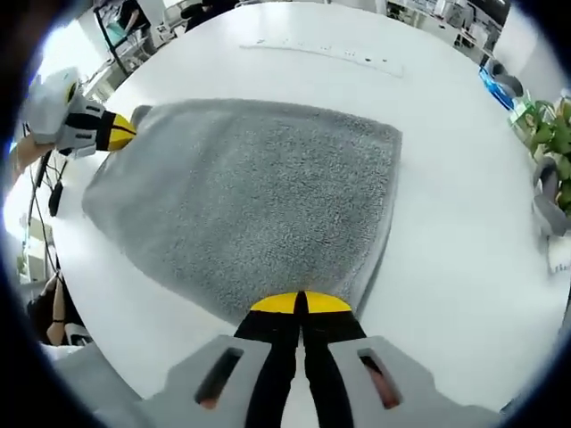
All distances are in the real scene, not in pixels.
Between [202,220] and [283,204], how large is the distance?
6.1 cm

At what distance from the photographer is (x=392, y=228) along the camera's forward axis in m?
0.13

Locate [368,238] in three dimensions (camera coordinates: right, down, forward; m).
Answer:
(0.048, 0.020, 0.118)

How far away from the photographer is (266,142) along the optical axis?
138 millimetres

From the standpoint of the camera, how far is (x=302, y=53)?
0.722 ft

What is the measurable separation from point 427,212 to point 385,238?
51 millimetres

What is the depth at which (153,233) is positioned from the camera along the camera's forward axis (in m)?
0.12

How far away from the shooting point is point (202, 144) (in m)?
0.14

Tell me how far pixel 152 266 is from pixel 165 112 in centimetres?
17.6

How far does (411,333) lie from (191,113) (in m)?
0.29

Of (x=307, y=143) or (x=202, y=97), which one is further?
(x=202, y=97)

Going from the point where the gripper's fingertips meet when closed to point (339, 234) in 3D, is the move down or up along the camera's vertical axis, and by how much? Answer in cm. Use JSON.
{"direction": "up", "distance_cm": 3.9}

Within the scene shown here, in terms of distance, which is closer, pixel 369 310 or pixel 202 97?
pixel 369 310

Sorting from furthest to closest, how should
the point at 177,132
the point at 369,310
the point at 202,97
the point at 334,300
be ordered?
the point at 202,97, the point at 177,132, the point at 369,310, the point at 334,300

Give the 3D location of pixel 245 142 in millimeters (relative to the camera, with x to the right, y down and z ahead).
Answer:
(-40, -53, 139)

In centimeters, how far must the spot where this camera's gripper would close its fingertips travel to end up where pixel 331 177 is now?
7.8

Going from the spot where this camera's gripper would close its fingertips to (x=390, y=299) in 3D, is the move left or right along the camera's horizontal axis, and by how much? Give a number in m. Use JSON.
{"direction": "right", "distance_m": 0.058}

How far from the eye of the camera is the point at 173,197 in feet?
0.43

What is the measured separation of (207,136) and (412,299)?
21.6 cm

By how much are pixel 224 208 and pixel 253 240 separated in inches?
1.26

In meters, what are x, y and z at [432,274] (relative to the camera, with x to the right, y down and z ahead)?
(0.112, 0.054, 0.119)

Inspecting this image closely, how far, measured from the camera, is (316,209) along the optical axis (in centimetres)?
12.3

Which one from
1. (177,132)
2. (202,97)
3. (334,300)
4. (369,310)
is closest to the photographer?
(334,300)

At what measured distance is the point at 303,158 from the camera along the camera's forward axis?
13.3 cm

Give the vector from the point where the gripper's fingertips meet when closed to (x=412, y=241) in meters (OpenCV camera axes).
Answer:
(0.081, -0.029, 0.001)

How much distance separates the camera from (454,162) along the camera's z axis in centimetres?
15.0

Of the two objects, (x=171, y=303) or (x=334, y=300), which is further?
(x=171, y=303)
